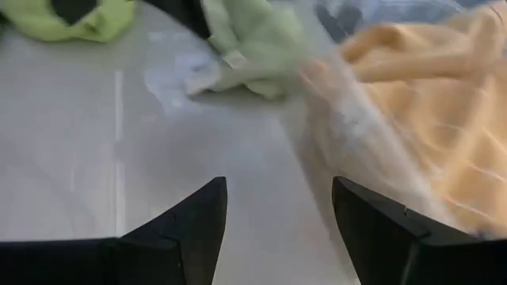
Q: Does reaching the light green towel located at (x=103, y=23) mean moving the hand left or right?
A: Left
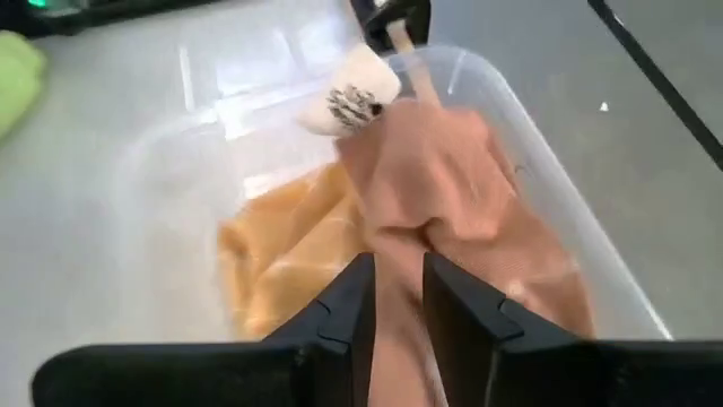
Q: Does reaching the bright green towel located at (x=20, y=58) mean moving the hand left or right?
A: Left
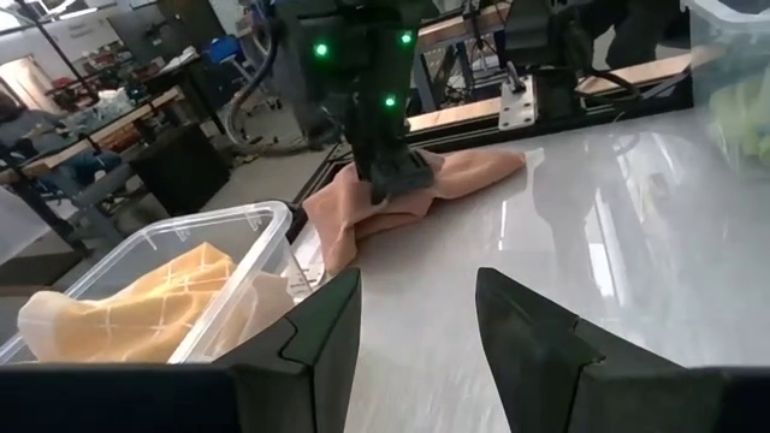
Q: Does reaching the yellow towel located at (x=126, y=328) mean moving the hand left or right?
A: Left
